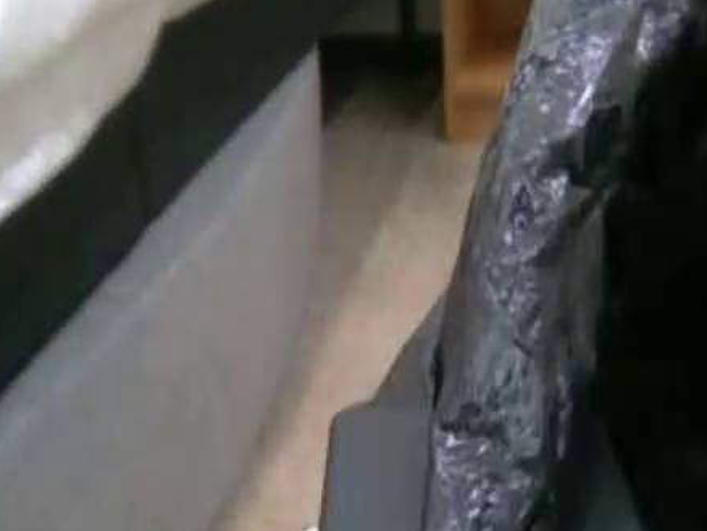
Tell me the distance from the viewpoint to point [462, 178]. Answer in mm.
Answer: Maybe 1117 millimeters.
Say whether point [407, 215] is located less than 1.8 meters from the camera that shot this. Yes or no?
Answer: yes
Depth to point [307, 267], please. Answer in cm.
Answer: Somewhere near 87.8 centimeters.
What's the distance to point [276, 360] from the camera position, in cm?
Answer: It's about 75.0 centimeters away.
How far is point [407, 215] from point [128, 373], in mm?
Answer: About 570 millimeters, straight-line.
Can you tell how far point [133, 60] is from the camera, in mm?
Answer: It's about 481 millimeters away.
